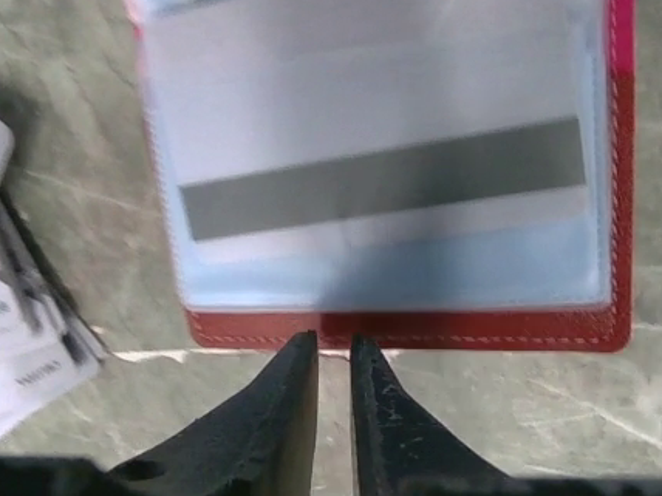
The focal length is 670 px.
<question>What's nearer the camera in this picture, the spot at pixel (542, 229) or the spot at pixel (495, 445)? Reply in plain English.</question>
<answer>The spot at pixel (542, 229).</answer>
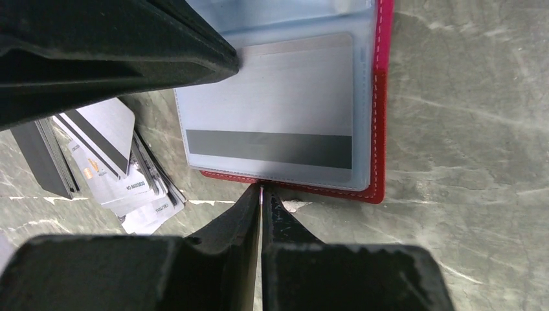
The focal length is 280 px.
<question>What's nearer the camera in this picture, the spot at pixel (58, 190) or the spot at pixel (275, 90)? Reply in plain English.</question>
<answer>The spot at pixel (275, 90).</answer>
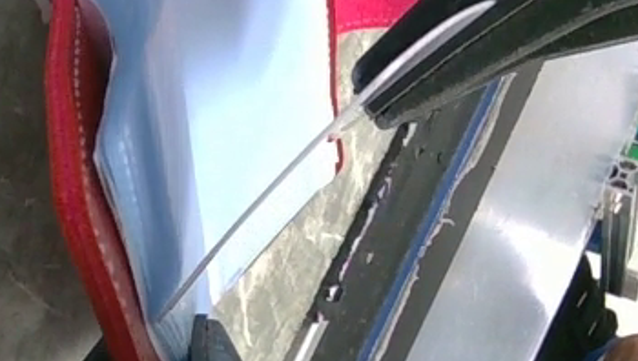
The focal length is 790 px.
<question>What's nearer the camera in this picture, the spot at pixel (265, 39) or the spot at pixel (30, 212)? Reply in plain English.</question>
<answer>The spot at pixel (30, 212).</answer>
